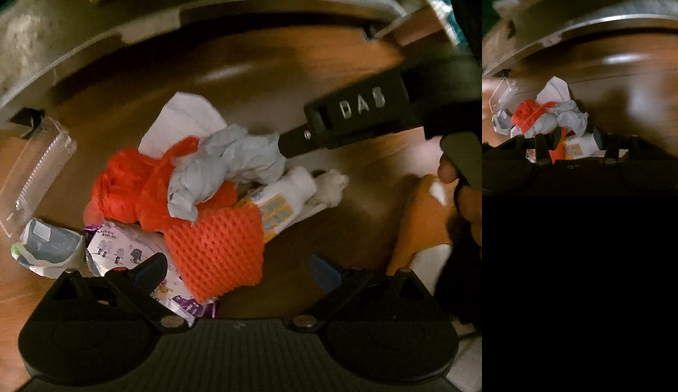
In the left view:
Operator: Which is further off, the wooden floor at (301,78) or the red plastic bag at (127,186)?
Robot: the wooden floor
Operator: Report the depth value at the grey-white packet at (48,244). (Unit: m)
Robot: approximately 0.216 m
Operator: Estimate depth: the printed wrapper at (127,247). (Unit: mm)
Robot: approximately 215 mm
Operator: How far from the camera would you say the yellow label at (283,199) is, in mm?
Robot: approximately 236 mm
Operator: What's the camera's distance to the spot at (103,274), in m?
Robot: approximately 0.199 m
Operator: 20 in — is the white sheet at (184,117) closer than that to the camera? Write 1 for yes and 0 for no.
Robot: 1
